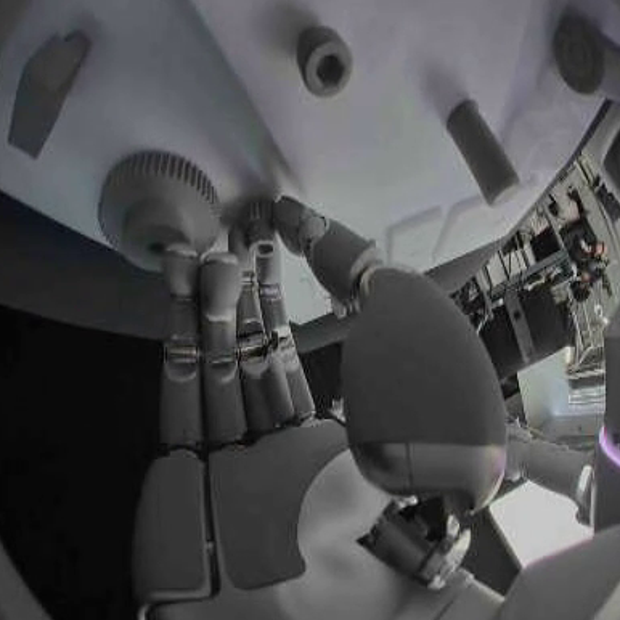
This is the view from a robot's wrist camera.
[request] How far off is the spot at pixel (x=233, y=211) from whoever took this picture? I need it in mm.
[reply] 110 millimetres.
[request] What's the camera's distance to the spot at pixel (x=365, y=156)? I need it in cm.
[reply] 8.6 centimetres.
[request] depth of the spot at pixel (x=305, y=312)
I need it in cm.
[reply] 32.5 centimetres.
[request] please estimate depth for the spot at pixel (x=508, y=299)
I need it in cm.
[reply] 89.1 centimetres.
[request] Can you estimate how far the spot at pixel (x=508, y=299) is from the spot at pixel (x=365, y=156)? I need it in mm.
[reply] 1338 millimetres.
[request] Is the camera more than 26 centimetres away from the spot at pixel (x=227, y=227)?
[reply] No.
